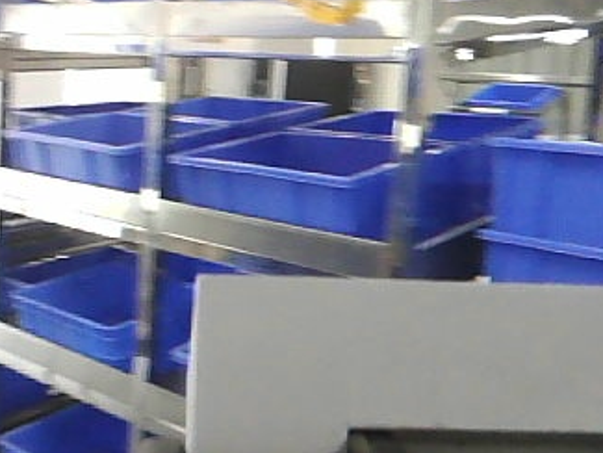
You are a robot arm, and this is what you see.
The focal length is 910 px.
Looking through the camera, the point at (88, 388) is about 85 inches away.
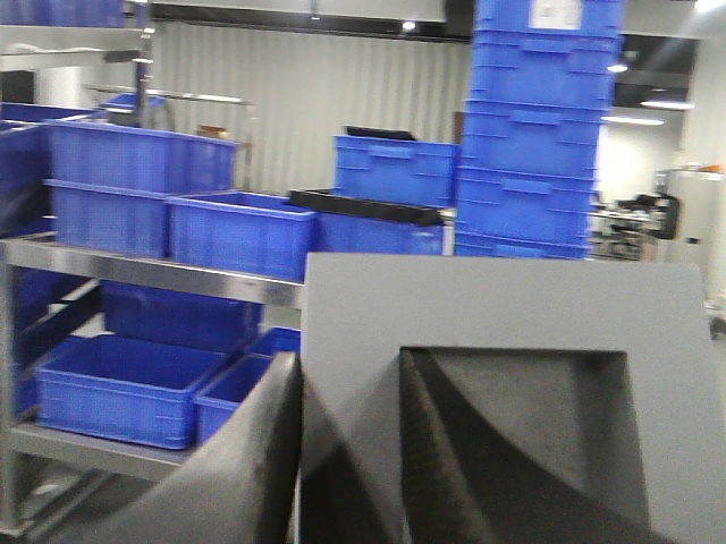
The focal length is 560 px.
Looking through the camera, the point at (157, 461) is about 56 inches away.
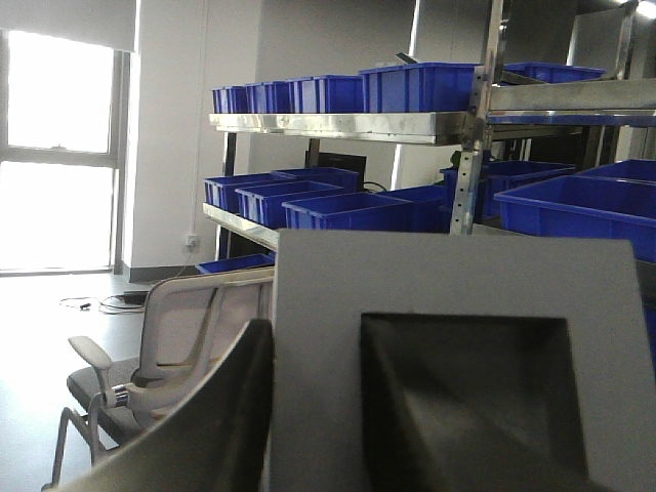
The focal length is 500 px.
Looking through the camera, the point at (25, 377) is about 94 inches away.
